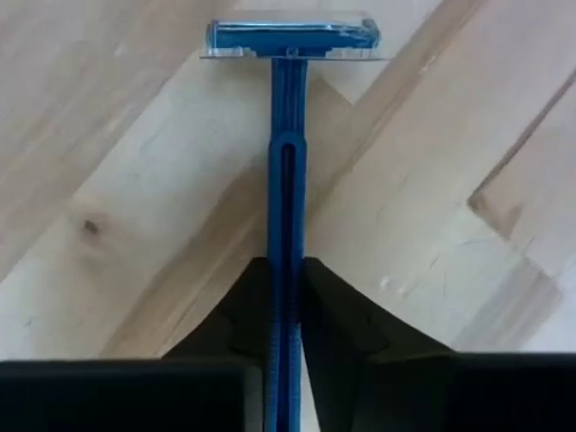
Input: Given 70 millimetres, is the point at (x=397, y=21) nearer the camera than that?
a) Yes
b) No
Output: b)
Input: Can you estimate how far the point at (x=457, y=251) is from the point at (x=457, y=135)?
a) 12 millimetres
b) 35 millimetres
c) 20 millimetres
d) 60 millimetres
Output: b)
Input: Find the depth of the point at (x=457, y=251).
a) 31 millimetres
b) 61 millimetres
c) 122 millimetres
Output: c)
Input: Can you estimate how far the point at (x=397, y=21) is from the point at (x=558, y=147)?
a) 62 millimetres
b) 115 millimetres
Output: a)
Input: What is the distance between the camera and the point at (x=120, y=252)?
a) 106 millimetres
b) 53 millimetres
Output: a)
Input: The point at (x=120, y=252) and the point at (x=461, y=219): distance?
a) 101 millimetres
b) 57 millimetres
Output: a)
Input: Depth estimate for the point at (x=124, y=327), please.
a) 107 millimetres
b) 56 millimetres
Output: a)
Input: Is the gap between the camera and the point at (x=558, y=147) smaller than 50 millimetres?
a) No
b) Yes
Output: a)
